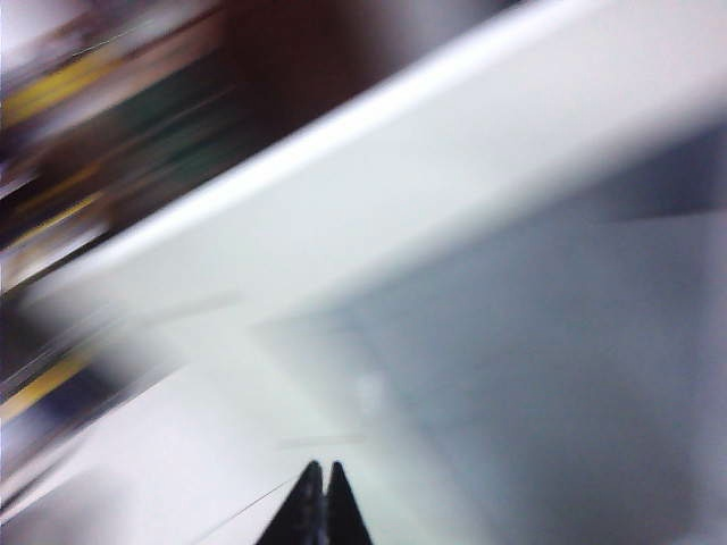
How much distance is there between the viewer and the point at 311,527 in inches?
3.10

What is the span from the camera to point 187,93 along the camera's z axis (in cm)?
87.2

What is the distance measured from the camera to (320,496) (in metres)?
0.09

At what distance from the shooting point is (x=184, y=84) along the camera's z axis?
0.86 metres
